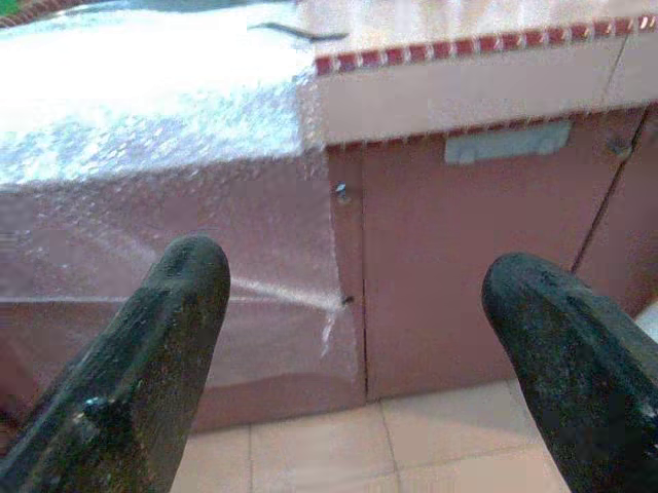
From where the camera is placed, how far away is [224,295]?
99mm

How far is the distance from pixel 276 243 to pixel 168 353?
0.343 metres

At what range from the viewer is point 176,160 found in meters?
0.339

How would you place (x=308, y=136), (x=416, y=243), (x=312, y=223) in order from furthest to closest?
1. (x=416, y=243)
2. (x=312, y=223)
3. (x=308, y=136)

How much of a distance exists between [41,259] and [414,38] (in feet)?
1.378

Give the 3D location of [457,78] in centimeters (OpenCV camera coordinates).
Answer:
(10.5, -14.1, 34.5)

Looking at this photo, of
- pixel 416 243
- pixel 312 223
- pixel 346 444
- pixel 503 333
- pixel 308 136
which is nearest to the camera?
pixel 503 333

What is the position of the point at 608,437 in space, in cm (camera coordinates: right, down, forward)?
(4.3, 2.9, 6.3)

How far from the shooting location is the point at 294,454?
2.761 ft

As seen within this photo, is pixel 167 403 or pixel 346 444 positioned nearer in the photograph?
pixel 167 403

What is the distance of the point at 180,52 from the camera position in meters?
0.335

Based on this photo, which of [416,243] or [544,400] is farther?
[416,243]

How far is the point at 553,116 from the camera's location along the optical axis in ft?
1.255

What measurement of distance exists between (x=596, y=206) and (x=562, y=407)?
22.35 inches

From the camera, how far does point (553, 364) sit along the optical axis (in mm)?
75

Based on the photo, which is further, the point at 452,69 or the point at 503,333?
the point at 452,69

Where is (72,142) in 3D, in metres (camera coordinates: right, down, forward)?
(-0.205, -0.083, 0.326)

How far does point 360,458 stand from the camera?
823 millimetres

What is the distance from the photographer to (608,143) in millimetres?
472

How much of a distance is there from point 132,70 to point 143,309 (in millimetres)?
313

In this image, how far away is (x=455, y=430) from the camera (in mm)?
836

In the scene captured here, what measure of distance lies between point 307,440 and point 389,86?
748mm

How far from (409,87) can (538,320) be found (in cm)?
30.6
